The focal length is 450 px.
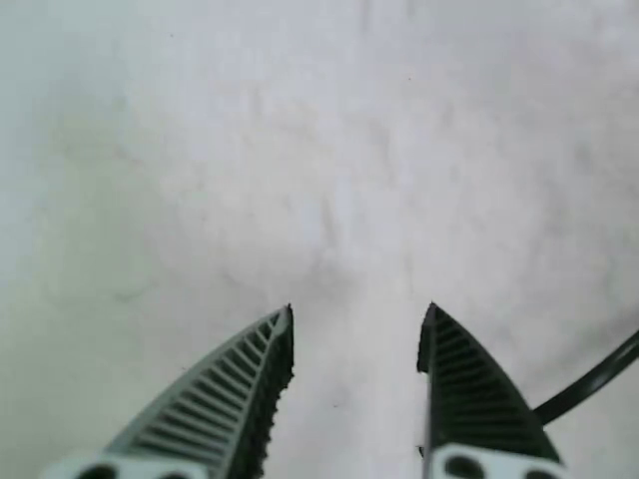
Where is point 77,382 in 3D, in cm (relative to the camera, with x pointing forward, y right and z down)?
(16.8, -9.0, 5.3)

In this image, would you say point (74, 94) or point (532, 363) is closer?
point (532, 363)

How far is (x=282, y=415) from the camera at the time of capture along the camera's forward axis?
157mm

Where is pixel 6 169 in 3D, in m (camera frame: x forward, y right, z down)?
(0.177, -0.123, -0.027)

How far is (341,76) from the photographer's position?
16.1 centimetres

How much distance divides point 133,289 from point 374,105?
11.0 centimetres

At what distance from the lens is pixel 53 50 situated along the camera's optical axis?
17.6 centimetres

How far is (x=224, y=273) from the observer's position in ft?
0.533

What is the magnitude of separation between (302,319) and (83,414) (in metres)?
0.089

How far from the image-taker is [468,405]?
0.090m

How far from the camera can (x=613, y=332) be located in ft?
0.471

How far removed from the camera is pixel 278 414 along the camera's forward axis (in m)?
0.157

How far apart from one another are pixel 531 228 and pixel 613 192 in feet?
0.091

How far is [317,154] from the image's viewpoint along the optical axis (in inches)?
6.31

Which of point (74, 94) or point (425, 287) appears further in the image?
point (74, 94)

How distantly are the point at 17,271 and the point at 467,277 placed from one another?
0.167m

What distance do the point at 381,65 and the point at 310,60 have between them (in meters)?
0.026

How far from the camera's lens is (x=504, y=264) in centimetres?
14.9

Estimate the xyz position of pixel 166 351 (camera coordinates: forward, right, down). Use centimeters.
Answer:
(16.3, -5.6, 4.1)

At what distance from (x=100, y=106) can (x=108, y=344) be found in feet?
0.295
